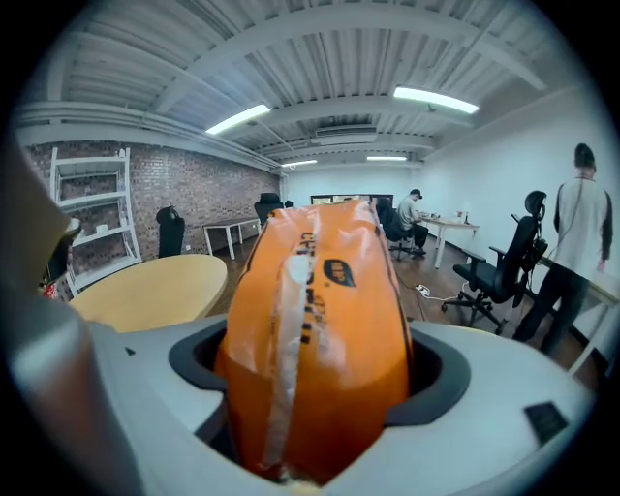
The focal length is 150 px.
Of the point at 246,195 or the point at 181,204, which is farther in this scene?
the point at 246,195

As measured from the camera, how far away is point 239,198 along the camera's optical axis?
369.0 centimetres

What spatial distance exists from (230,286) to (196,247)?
1.589m

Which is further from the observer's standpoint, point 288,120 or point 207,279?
point 288,120

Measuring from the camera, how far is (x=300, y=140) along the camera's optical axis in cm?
333.9

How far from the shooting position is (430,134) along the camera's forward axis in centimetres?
256.5

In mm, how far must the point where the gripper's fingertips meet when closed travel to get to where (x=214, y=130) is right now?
2852

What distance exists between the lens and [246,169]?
3817mm

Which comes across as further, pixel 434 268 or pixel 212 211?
pixel 212 211

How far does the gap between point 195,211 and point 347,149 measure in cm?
458.5

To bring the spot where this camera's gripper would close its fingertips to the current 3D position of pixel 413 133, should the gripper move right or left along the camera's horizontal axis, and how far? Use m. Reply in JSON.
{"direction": "right", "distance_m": 2.610}

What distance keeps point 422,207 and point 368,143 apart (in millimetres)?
2662

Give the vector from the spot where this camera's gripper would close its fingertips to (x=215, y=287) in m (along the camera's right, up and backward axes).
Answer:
(-0.341, -0.097, -0.350)

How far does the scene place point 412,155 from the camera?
3942 mm

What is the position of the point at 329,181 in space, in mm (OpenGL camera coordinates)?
(656, 2415, -5226)

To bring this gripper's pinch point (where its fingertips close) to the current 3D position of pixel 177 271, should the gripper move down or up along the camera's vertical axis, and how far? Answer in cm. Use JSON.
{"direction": "down", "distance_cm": 7.2}

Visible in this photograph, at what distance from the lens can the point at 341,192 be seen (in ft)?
17.283

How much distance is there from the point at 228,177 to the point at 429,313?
454.3 cm

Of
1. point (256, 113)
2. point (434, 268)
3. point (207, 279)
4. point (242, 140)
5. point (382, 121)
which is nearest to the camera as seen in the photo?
point (207, 279)

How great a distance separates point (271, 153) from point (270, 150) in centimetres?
10.7

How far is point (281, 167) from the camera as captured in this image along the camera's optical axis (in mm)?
4945

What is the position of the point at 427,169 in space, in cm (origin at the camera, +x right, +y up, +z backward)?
(356.8, 237.1, -351.0)

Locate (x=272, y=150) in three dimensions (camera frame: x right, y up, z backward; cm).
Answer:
(-117.9, 281.3, -379.7)

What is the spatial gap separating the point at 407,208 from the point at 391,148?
3.092 m

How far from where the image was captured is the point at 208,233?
2.811 meters

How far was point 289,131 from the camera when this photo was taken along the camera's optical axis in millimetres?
3044

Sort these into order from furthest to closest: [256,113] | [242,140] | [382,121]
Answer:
[242,140], [382,121], [256,113]
